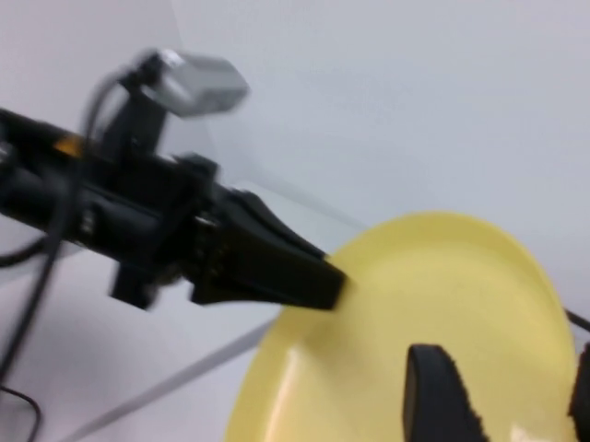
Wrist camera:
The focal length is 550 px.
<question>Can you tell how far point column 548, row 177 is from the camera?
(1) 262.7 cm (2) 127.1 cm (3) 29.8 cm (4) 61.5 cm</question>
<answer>4</answer>
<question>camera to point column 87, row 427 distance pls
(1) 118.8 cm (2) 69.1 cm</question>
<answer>2</answer>
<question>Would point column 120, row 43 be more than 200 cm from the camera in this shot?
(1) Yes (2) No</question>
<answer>2</answer>
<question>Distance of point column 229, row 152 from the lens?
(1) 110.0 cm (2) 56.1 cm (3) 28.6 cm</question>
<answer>1</answer>
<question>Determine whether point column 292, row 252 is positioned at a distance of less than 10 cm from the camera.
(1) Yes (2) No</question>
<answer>2</answer>
